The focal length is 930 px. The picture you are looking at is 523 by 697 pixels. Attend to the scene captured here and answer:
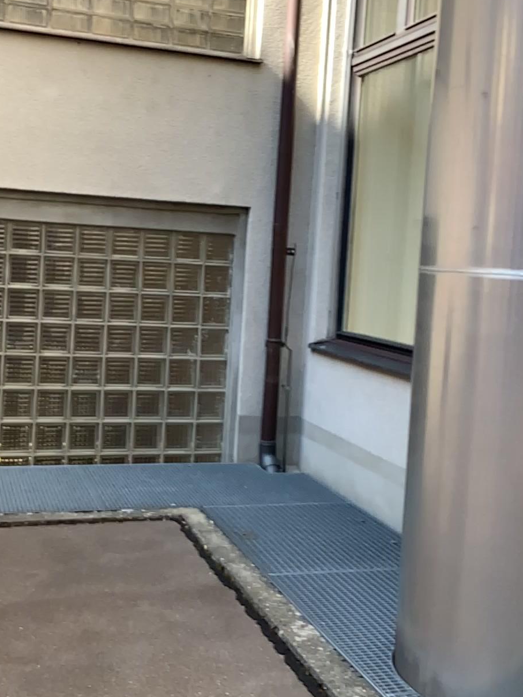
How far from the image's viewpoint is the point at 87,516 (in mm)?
4635

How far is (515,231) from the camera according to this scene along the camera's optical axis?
271 cm

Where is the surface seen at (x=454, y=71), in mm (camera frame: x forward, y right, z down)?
(2821, 594, -851)

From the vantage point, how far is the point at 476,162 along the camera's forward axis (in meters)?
2.75

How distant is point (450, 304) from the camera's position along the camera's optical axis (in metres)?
2.83

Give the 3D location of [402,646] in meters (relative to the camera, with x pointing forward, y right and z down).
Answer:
(3.13, 0.46, 0.97)

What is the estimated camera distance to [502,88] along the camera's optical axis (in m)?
2.68

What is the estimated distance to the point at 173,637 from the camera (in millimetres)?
3330

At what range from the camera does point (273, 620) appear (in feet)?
11.5

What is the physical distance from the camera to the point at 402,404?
16.4ft

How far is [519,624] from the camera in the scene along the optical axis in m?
2.77

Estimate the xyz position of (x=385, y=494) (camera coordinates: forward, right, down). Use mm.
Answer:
(5005, 658, 774)
